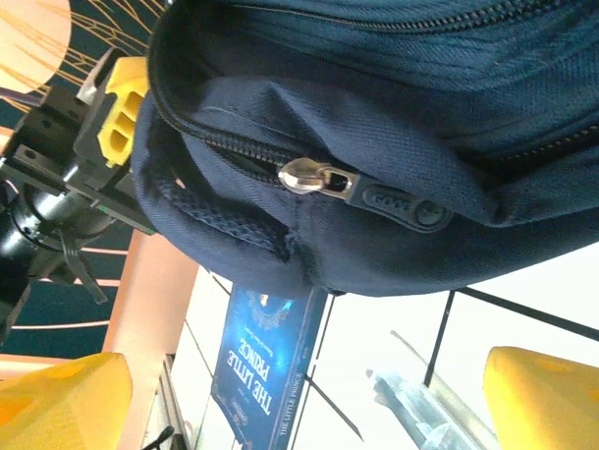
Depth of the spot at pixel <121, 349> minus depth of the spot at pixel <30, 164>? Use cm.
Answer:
About 46.7 centimeters
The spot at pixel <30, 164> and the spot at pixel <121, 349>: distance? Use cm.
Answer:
About 55.7 centimeters
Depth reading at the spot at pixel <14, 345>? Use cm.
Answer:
About 60.9 centimeters
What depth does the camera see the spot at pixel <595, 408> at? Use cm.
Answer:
About 6.2 centimeters
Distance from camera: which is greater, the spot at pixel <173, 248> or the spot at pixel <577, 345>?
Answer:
The spot at pixel <173, 248>
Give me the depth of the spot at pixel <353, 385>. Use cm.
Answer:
About 23.9 centimeters
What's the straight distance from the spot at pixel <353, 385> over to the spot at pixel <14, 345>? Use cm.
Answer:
About 62.1 centimeters
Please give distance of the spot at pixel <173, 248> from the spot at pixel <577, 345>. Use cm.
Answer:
About 63.4 centimeters
